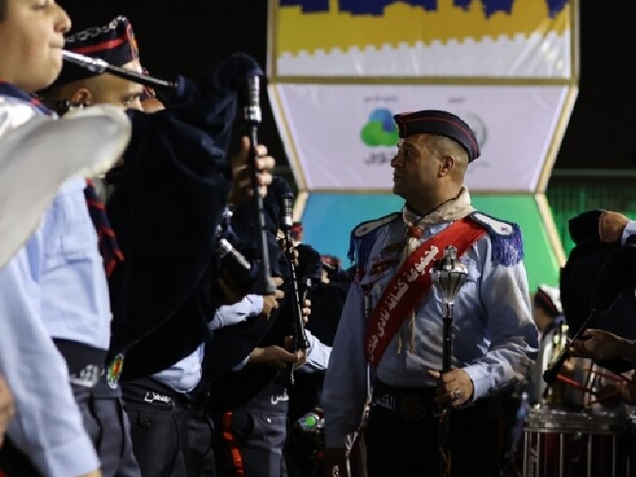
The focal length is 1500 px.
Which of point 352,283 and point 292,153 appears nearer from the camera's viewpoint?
point 352,283

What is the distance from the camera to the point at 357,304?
567 centimetres

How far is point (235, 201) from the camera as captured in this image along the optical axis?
11.6 ft

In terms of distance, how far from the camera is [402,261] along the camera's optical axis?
18.1 ft

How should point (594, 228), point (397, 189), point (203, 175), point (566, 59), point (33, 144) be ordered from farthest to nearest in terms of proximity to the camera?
point (566, 59) > point (397, 189) > point (594, 228) > point (203, 175) > point (33, 144)

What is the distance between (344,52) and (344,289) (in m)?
5.00

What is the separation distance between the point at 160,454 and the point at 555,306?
18.4 feet

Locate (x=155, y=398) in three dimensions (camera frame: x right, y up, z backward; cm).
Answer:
(-50, -49, -468)

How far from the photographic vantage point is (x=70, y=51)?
12.8 ft

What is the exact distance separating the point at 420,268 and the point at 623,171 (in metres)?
15.4

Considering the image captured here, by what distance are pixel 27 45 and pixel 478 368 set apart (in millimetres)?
2621

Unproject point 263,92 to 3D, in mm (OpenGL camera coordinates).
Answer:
(-460, 1244, -12832)

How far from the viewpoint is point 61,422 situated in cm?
260

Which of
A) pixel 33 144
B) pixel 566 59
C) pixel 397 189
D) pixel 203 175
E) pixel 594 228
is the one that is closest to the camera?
pixel 33 144

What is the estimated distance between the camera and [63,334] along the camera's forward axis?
9.42ft

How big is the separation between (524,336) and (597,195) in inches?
588

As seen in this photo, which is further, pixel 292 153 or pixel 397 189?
pixel 292 153

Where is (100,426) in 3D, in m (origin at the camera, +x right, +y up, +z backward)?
(-0.44, -0.38, -3.10)

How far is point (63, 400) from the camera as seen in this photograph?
2.62m

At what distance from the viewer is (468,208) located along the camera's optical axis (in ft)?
18.6

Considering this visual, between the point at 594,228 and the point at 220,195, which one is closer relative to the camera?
the point at 220,195

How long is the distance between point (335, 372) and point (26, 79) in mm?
2859

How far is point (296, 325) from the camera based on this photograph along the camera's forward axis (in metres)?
5.51
